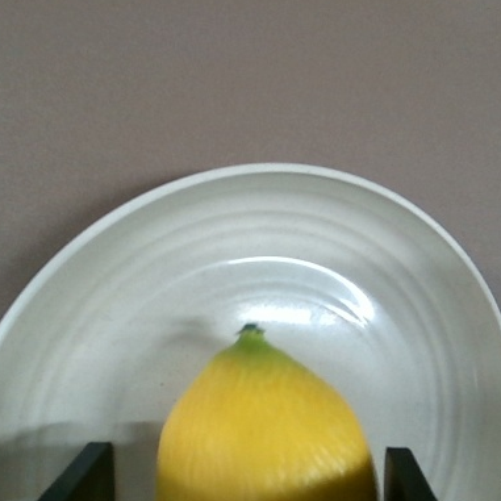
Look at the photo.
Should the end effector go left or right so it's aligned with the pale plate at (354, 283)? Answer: Pretty sure it's right.
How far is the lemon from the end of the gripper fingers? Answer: Close to 39mm.
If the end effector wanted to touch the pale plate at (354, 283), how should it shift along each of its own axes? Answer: It's 36mm to the right, 60mm up and 24mm forward.
